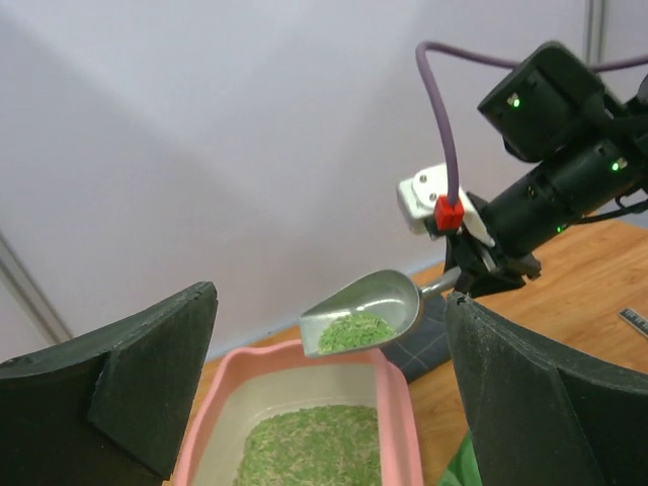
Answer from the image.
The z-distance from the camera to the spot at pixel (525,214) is 31.8 cm.
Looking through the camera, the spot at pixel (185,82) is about 62.0 cm away.
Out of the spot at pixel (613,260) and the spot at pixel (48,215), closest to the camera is the spot at pixel (48,215).
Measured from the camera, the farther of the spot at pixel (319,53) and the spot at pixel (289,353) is the spot at pixel (319,53).
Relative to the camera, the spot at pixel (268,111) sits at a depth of 67.9 cm.
